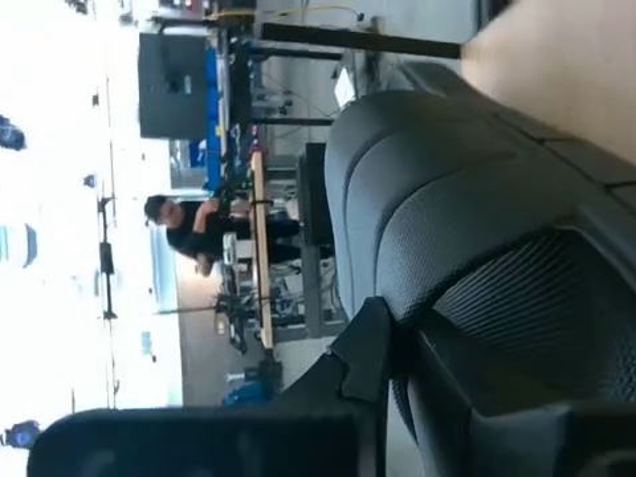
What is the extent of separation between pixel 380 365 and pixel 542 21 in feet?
0.698

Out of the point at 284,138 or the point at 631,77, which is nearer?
the point at 631,77

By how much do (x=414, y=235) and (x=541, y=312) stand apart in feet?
0.154

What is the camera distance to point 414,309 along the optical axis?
8.9 centimetres

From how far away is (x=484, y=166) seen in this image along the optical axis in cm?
10.8

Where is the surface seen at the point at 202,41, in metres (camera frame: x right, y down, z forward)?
(-0.738, -1.265, 2.830)

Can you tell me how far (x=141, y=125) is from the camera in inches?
110.67

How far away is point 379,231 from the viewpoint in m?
0.111

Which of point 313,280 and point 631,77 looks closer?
point 631,77

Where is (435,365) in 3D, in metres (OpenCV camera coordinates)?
(0.020, 0.021, 0.070)

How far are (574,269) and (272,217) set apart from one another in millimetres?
3005

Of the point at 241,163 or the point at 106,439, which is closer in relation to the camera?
the point at 106,439

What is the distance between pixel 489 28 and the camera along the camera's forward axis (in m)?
0.248

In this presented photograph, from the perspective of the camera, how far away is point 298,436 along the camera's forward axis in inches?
1.39

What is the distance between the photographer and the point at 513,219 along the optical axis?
3.55 inches

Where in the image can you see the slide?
[510,252]

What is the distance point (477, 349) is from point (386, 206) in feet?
0.159

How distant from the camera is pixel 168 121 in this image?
9.276 ft
